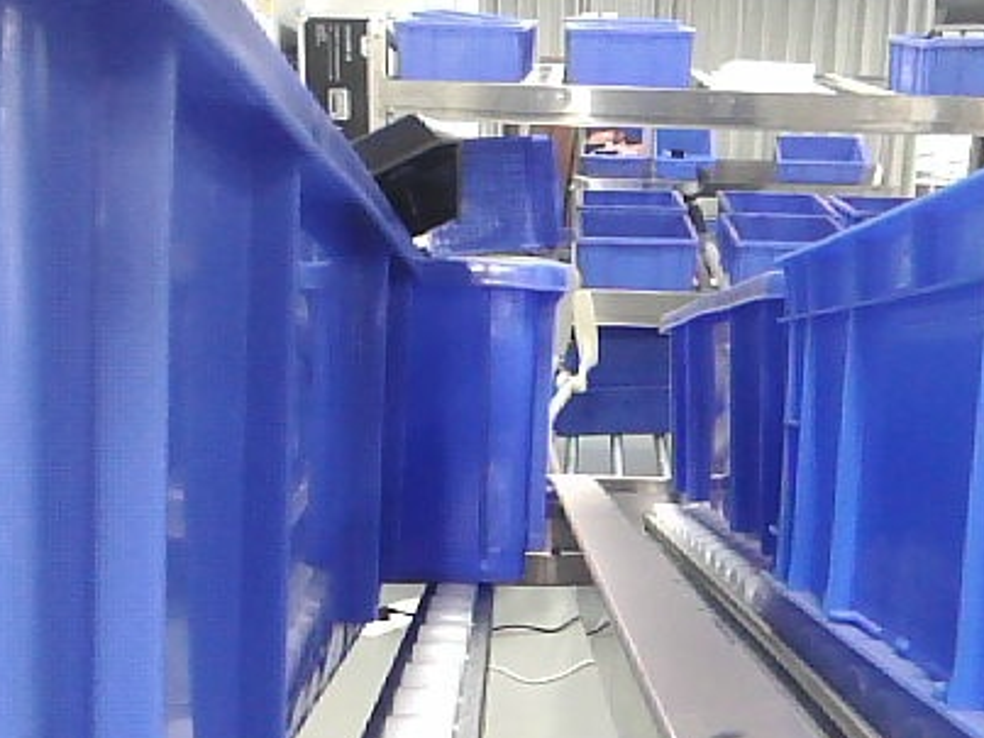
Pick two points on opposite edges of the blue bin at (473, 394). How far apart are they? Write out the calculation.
True size ≈ 18.1 cm
Edges: (453, 580), (488, 259)
Size in pixels = √((488 - 453)² + (580 - 259)²) = 323 px
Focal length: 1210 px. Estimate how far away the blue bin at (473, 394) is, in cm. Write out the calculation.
Distance from the camera = focal length · true size / size in pixels = 1210 · 18.1 / 323 = 67.8 cm
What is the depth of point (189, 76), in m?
0.21
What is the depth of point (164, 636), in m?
0.20
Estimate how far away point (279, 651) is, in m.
0.30
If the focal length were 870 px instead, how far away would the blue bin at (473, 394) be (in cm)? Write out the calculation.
Distance from the camera = focal length · true size / size in pixels = 870 · 18.1 / 323 = 48.8 cm
